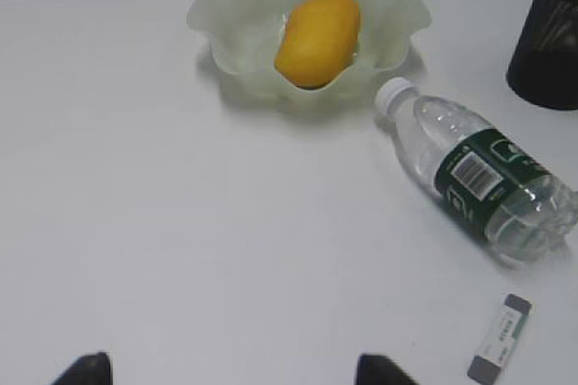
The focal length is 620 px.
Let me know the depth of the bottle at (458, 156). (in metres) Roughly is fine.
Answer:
0.43
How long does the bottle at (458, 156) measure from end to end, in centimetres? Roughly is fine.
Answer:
18
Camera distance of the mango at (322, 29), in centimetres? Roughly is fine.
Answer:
54
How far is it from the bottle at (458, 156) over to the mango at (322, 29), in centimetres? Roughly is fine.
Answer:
18
